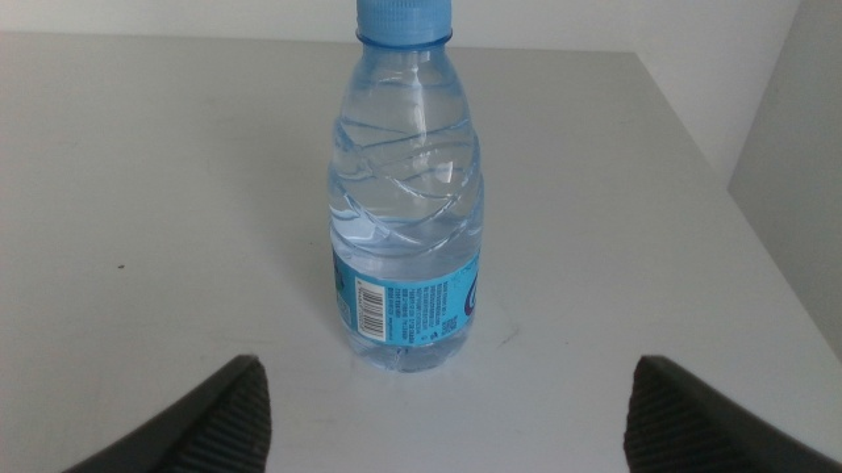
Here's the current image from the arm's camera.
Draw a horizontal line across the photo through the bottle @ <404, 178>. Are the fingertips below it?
Yes.
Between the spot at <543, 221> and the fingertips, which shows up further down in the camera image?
The fingertips.
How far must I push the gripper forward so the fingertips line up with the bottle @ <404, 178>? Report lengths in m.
About 0.110 m.
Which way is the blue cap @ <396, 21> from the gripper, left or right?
Left.
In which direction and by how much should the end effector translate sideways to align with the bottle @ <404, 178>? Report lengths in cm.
Left: 1.3 cm.
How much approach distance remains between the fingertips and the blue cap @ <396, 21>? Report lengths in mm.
About 102 mm.
